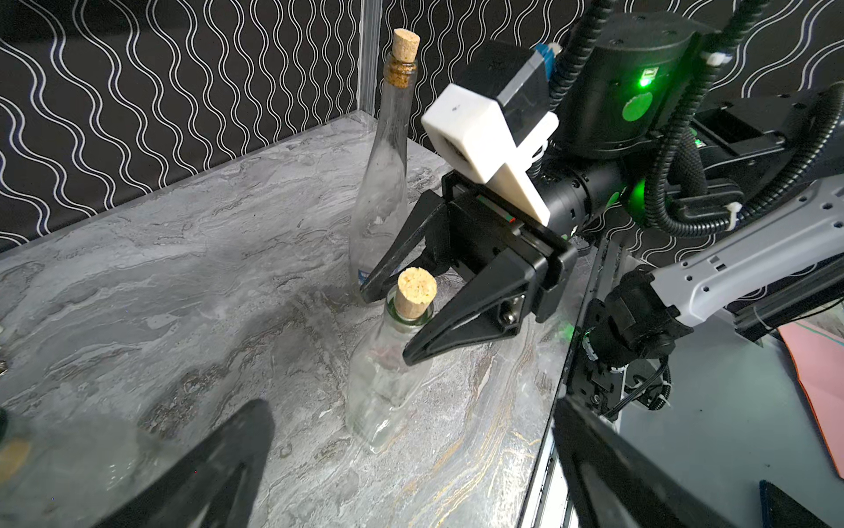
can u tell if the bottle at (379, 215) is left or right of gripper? left
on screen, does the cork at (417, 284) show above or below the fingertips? above
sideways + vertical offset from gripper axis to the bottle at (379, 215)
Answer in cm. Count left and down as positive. [4.2, 3.3]
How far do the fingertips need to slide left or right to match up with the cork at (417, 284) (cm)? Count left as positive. -0.1
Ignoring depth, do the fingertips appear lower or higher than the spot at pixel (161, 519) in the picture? higher
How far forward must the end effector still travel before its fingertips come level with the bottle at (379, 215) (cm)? 25.8
